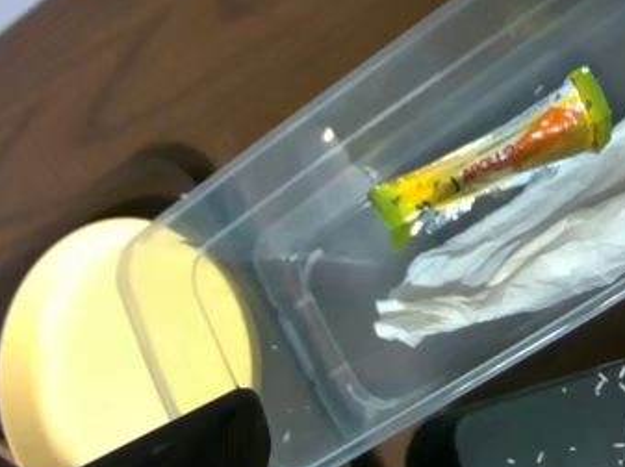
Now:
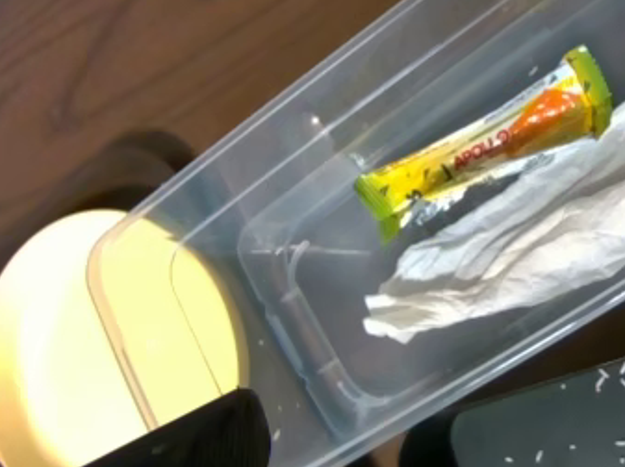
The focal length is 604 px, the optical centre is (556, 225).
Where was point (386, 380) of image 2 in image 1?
[394, 383]
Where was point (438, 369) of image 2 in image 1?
[445, 372]
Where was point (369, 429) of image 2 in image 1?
[373, 428]
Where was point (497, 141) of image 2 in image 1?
[504, 156]
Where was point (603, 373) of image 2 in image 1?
[602, 377]
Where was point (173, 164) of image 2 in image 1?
[194, 175]
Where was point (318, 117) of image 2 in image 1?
[334, 133]
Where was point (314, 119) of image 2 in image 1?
[330, 134]
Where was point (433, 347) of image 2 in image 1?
[440, 350]
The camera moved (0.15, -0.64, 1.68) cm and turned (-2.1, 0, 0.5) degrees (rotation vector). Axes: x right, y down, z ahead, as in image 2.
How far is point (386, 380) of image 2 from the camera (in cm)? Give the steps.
Same point in image 1: (394, 383)
Lens distortion: small
Corrected for the turn = (394, 383) rotated by (2.1, 0, -0.5) degrees = (397, 361)
Disparity in y = 361 - 380 = -19 px
Pixels from centre = 361 - 225 = 136 px
Depth = (focal length × move down - pixels from centre × move ahead) / disparity = (604 × (-0.64) - 136 × 1.68) / (-19) = (-386.56 - 228.48) / (-19) = -615.04 / (-19) = 32.4 cm
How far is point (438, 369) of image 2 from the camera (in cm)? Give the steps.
Same point in image 1: (445, 372)
Lens distortion: small
Corrected for the turn = (445, 372) rotated by (2.1, 0, -0.5) degrees = (447, 350)
Disparity in y = 350 - 369 = -19 px
Pixels from centre = 350 - 225 = 125 px
Depth = (focal length × move down - pixels from centre × move ahead) / disparity = (604 × (-0.64) - 125 × 1.68) / (-19) = (-386.56 - 210) / (-19) = -596.56 / (-19) = 31.4 cm
